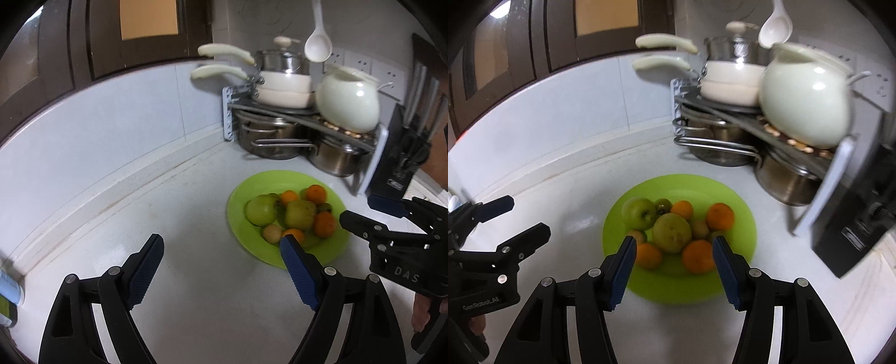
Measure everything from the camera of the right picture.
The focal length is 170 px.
width of the big yellow-green fruit at [672, 233] in scene:
5 centimeters
the big yellow-green fruit at [672, 233] distance to camera:
19 centimeters
est. distance the big yellow-green fruit at [672, 233] to the green plate at [742, 247]:
10 centimeters
